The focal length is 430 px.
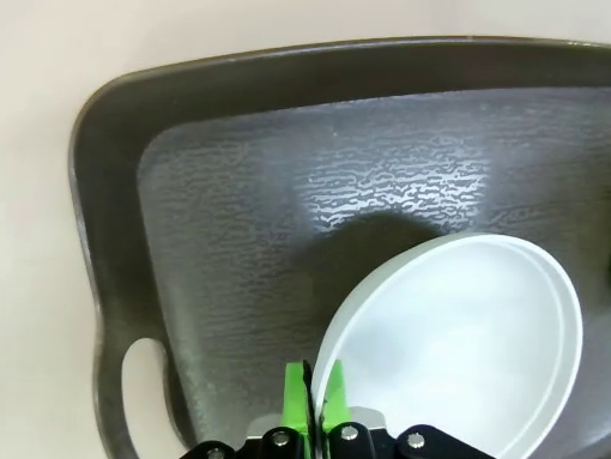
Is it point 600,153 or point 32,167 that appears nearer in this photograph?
point 32,167

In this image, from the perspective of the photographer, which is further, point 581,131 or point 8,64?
point 581,131

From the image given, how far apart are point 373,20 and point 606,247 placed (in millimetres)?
189

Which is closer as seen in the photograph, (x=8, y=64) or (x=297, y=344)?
(x=8, y=64)

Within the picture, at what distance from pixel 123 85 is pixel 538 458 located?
1.058 ft

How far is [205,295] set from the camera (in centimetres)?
17.3

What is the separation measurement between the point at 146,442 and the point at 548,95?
0.855 feet

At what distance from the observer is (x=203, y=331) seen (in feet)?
0.573

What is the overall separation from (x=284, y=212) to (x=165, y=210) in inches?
1.85

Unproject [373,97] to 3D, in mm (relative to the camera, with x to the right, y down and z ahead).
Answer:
(28, -54, 172)

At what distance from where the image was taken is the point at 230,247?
6.77 inches

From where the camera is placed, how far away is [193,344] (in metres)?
0.174

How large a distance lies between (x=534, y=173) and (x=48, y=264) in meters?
0.227

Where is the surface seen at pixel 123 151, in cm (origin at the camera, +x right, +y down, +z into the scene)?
(-6.9, -3.0, 15.4)

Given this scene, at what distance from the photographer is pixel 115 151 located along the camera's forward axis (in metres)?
0.153

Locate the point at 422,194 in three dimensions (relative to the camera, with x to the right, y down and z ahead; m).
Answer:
(0.051, -0.015, 0.185)

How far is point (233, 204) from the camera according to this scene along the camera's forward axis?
0.169 m

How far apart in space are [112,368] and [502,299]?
0.535ft

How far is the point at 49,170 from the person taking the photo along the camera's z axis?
0.483ft

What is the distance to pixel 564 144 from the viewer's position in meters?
0.200

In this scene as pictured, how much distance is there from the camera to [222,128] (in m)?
0.162
